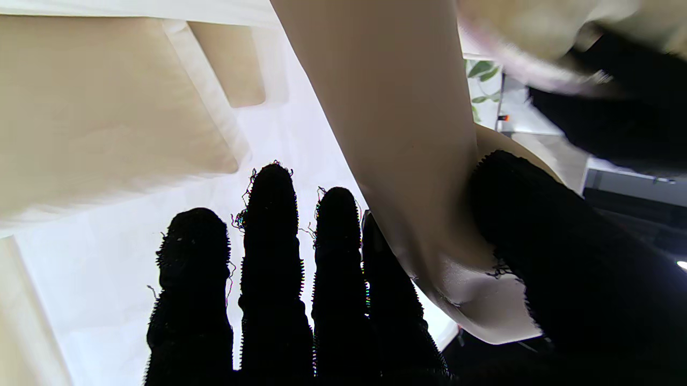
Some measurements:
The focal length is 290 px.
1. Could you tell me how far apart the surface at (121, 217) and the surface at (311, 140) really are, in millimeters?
They're about 317 mm apart.
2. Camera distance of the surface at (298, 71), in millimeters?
Looks like 517 mm.
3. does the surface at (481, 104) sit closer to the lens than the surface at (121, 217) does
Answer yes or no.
No.
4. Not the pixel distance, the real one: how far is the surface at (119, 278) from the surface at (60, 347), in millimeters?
approx 95 mm
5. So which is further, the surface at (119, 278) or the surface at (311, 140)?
The farther one is the surface at (311, 140).
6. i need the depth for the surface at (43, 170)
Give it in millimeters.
Estimated at 313 mm.
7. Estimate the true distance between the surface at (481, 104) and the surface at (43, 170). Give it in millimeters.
It comes to 1056 mm.
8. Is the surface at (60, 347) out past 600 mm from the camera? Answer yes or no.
No.
